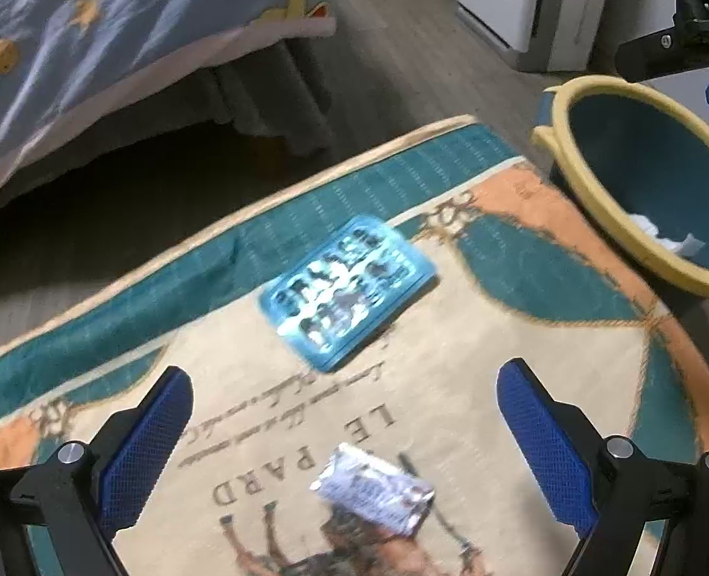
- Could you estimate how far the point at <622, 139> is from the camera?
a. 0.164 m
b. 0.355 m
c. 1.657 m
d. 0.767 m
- b. 0.355 m
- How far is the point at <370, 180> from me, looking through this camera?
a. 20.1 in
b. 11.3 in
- b. 11.3 in
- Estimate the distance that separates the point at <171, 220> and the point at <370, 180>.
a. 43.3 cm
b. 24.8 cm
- a. 43.3 cm
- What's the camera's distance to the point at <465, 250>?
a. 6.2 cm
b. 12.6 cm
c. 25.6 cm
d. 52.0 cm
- c. 25.6 cm
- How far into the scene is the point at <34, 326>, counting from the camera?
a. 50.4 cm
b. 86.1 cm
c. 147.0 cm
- a. 50.4 cm
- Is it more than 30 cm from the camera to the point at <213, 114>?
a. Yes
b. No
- a. Yes
